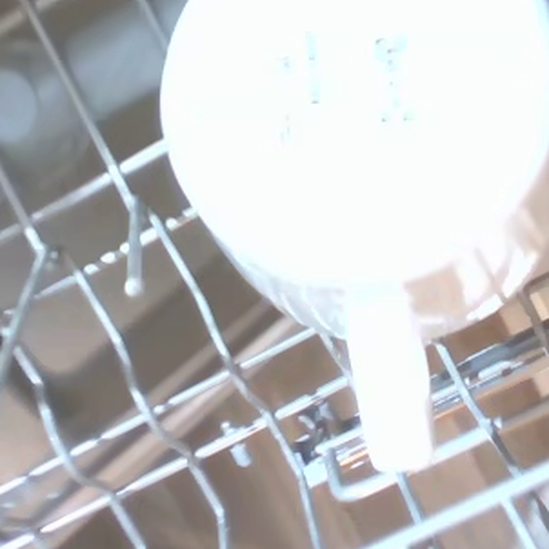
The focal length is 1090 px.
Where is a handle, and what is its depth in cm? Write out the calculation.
Position in the image: (391, 393)
Endpoints: (353, 388), (428, 377)
Span in pixels = sqrt((428 - 353)^2 + (388 - 377)^2) = 76 px
Real span: about 1.8 cm
Distance = focal length * real span / span in pixels = 1090 * 1.8 / 76 = 25.8 cm
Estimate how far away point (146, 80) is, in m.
0.36
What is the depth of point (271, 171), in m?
0.25
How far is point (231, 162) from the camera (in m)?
0.25
